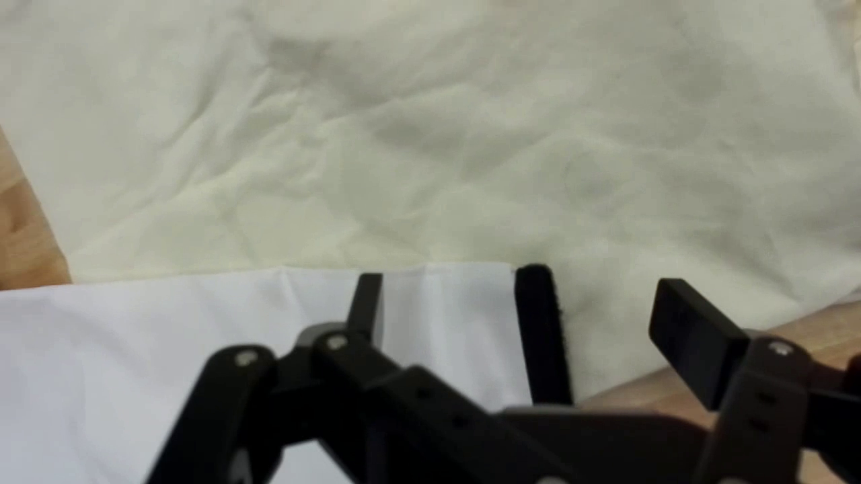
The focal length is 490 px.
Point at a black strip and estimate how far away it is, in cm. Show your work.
Position in the image: (541, 335)
Edges: (520, 339), (562, 333)
Span in pixels = √((562 − 520)² + (339 − 333)²) = 42 px
Real span ≈ 1.7 cm
Depth = focal length × real span ÷ span in pixels = 490 × 1.7 ÷ 42 = 19.8 cm
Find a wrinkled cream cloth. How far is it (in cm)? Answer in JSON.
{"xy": [436, 154], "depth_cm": 22.1}
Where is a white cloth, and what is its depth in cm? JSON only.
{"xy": [121, 363], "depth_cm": 27.4}
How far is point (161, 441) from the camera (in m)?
0.27
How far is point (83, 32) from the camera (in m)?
0.27
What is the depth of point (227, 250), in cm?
25.4
